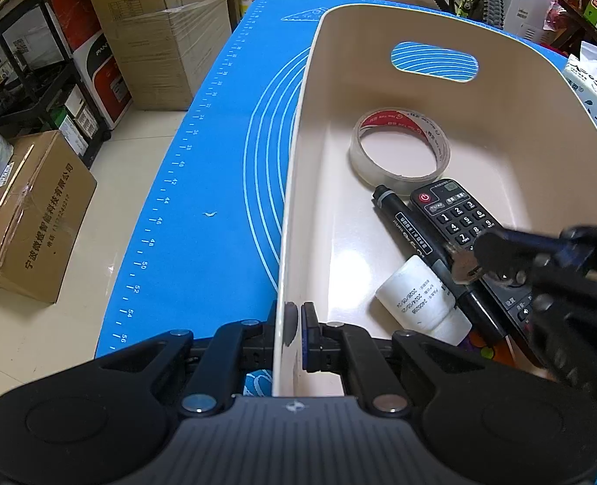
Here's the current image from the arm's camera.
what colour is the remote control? The remote control is black.
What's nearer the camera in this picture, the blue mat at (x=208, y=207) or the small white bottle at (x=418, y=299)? The small white bottle
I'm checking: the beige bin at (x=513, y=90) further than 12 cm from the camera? Yep
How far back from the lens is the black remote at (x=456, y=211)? Around 21.8 cm
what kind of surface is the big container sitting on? It's sitting on a mat with white ruler markings and curved lines printed on it.
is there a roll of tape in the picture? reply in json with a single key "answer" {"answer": "yes"}
